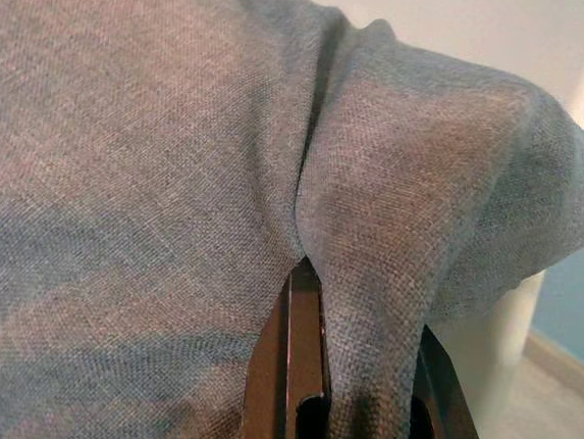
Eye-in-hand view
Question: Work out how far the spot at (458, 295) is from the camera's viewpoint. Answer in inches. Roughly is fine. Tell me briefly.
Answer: The spot at (458, 295) has a depth from the camera of 4 in.

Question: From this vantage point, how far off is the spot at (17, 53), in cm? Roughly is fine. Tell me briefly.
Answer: The range from the camera to the spot at (17, 53) is 11 cm.

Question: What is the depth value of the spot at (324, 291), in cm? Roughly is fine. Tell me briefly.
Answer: Measured from the camera, the spot at (324, 291) is 8 cm away.

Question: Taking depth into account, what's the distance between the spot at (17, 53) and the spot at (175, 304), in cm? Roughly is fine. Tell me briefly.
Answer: The 3D distance between the spot at (17, 53) and the spot at (175, 304) comes to 8 cm.

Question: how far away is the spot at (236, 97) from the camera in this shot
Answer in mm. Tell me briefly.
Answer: Measured from the camera, the spot at (236, 97) is 112 mm away.

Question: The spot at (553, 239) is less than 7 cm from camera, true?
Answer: No

